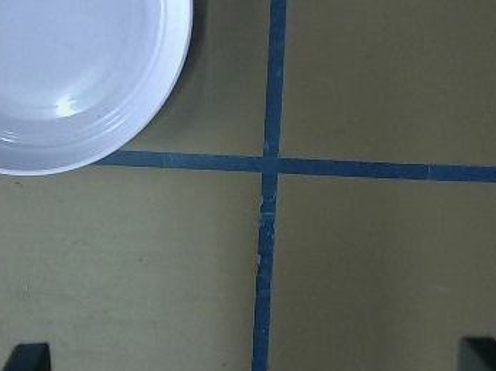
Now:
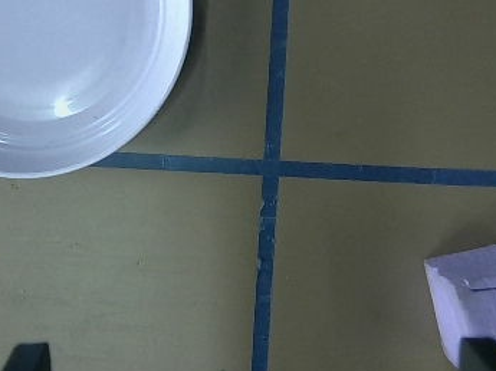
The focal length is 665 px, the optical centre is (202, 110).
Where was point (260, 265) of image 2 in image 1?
[260, 260]
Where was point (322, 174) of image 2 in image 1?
[320, 171]
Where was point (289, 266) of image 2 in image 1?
[289, 261]
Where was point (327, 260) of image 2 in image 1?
[325, 256]
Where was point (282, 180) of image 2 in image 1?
[281, 177]
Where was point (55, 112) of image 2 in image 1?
[59, 112]
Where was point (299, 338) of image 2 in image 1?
[299, 332]
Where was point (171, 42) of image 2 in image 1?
[172, 42]
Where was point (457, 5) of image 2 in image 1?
[451, 4]
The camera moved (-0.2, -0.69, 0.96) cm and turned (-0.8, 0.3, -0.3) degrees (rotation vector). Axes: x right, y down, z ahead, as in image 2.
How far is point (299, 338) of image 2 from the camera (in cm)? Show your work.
In image 1: (299, 332)
Lens distortion: small
Without the rotation = (299, 332) rotated by (0.8, -0.3, 0.3) degrees = (294, 322)
Parallax in y = 322 - 338 = -16 px
Pixels from centre = 322 - 110 = 212 px
Depth = (focal length * move down - pixels from centre * move ahead) / parallax = (665 * (-0.69) - 212 * 0.96) / (-16) = (-458.85 - 203.52) / (-16) = -662.37 / (-16) = 41.4 cm
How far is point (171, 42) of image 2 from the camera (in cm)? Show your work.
In image 1: (172, 42)
Lens distortion: small
Without the rotation = (172, 42) rotated by (0.8, -0.3, 0.3) degrees = (169, 32)
Parallax in y = 32 - 42 = -10 px
Pixels from centre = 32 - 110 = -78 px
Depth = (focal length * move down - pixels from centre * move ahead) / parallax = (665 * (-0.69) - (-78) * 0.96) / (-10) = (-458.85 - (-74.88)) / (-10) = -383.97 / (-10) = 38.4 cm
